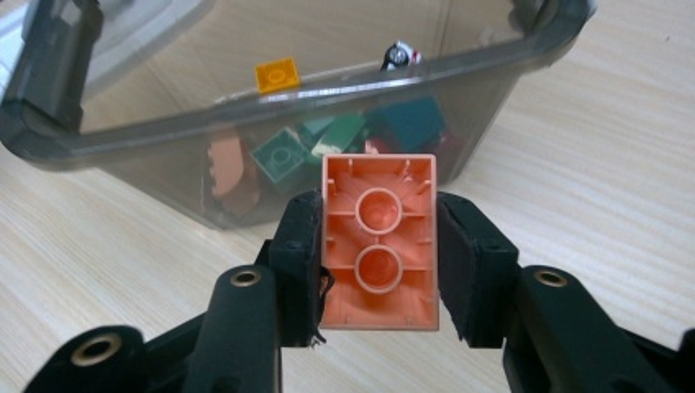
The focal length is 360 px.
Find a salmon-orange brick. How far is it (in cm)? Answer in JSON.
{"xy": [377, 241], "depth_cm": 9.9}
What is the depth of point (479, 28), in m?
0.21
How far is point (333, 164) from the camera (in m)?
0.11
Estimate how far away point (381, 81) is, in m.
0.13
